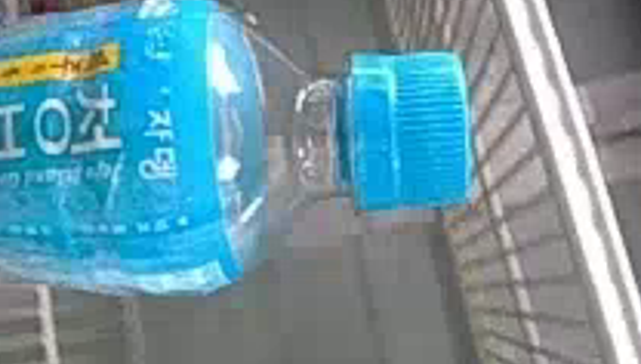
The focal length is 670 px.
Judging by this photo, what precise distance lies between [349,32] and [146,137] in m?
0.52

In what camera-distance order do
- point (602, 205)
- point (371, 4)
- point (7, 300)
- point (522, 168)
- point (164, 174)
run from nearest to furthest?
point (164, 174) < point (602, 205) < point (522, 168) < point (7, 300) < point (371, 4)

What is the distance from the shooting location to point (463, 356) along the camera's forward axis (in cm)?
56.4

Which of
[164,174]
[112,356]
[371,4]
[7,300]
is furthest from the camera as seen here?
[371,4]

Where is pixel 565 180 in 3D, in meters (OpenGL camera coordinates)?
(0.081, 0.001, -0.241)

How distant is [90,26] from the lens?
0.401 ft

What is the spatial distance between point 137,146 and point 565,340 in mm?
261

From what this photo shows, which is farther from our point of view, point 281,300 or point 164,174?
point 281,300

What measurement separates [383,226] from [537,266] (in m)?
0.25

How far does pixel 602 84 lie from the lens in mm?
583

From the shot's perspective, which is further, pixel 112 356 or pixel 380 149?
pixel 112 356

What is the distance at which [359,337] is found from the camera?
570 millimetres

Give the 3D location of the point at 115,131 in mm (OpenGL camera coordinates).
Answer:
(-36, 9, -113)

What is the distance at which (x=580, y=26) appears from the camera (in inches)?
23.42

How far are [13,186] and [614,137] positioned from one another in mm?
534

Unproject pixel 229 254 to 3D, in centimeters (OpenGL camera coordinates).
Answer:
(-1.7, -1.3, -12.2)

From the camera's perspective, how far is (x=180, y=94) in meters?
0.11

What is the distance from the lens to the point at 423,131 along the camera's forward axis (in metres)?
0.13

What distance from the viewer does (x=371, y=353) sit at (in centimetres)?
56.8

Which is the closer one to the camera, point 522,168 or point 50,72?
point 50,72

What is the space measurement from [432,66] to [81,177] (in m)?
0.07

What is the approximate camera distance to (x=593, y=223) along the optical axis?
23.9cm

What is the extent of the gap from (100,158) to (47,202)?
0.01 m
